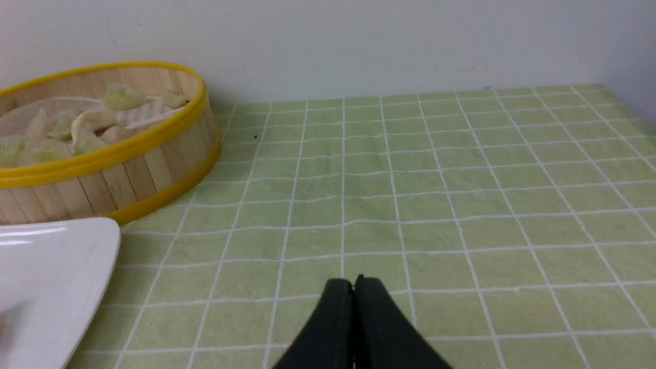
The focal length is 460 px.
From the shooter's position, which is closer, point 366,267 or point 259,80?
point 366,267

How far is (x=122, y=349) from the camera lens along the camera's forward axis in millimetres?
301

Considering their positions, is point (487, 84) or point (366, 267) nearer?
point (366, 267)

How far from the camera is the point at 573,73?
1.906 ft

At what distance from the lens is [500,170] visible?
1.433 ft

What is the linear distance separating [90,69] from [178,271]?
344 mm

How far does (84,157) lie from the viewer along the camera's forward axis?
1.233ft

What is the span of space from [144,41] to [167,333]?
41.1 centimetres

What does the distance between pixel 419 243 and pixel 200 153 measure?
0.240 meters

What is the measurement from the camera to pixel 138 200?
0.413 m

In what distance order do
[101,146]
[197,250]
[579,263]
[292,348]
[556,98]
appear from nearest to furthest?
[292,348], [579,263], [197,250], [101,146], [556,98]

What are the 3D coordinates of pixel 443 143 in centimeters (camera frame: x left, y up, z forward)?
(-11.1, 5.2, 49.0)

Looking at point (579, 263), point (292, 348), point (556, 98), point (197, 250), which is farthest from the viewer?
point (556, 98)

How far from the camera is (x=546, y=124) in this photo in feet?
1.658

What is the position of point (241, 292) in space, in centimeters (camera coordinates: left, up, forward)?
(6.9, -7.1, 33.3)

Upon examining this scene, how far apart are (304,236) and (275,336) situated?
0.101m

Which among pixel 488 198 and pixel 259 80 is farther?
pixel 259 80

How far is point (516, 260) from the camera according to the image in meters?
0.336

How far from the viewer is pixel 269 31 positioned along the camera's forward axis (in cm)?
56.6

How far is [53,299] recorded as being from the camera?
33.5 cm

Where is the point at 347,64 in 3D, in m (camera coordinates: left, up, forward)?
(-0.012, 0.161, 0.586)

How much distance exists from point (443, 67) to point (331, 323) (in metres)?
0.542

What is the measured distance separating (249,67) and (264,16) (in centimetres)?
6.7
